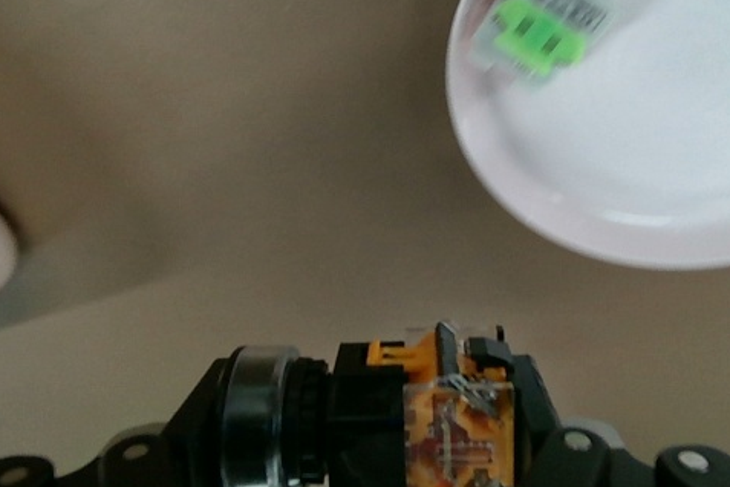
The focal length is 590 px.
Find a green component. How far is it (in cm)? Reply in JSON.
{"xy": [536, 39], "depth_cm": 21.7}
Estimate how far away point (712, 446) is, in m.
0.374
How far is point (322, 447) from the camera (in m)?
0.127
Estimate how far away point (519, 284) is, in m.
0.330
